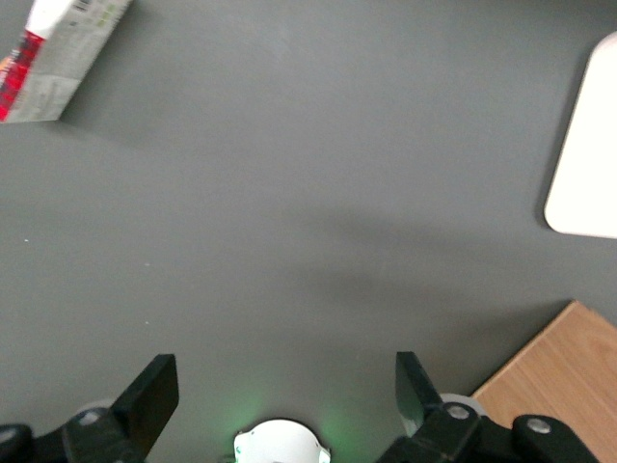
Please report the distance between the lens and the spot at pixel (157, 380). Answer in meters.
About 0.129 meters.

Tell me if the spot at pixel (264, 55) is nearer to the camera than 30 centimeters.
No.

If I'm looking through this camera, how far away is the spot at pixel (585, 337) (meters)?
About 0.547 meters.

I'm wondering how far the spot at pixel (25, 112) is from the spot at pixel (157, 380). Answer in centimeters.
About 52.2 centimeters.

